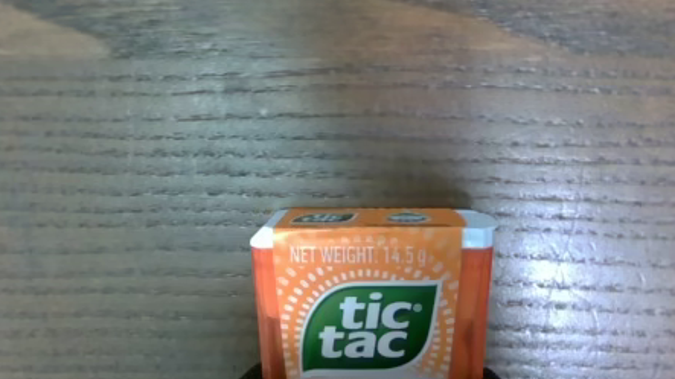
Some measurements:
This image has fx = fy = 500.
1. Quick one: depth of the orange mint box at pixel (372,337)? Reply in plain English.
The distance from the camera to the orange mint box at pixel (372,337) is 7.5 cm.
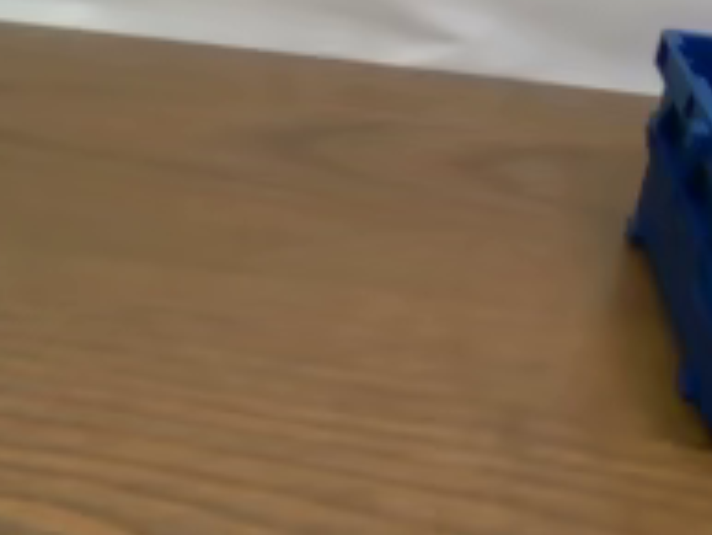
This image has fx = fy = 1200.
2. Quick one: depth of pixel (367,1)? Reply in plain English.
The distance from the camera to pixel (367,1) is 58.2 cm.
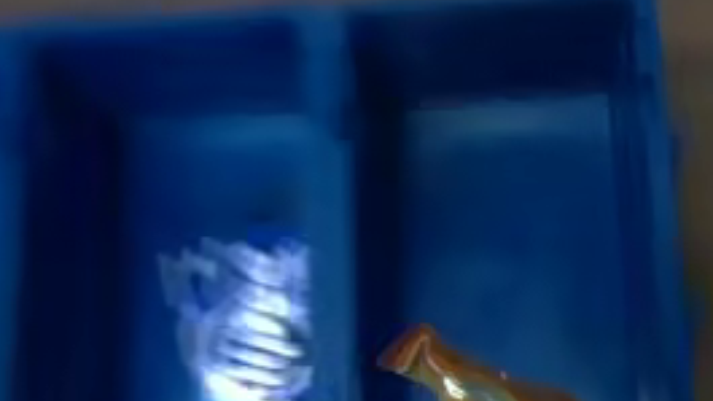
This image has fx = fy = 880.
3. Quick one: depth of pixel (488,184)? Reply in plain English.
The distance from the camera to pixel (488,184) is 33.2 cm.
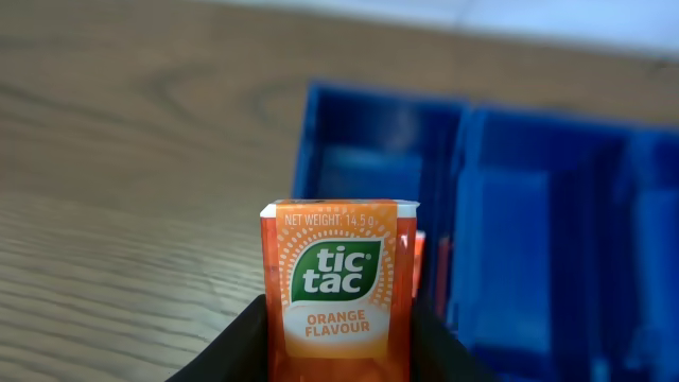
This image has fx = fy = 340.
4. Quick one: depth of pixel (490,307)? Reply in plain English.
The distance from the camera to pixel (490,307) is 24.9 cm.
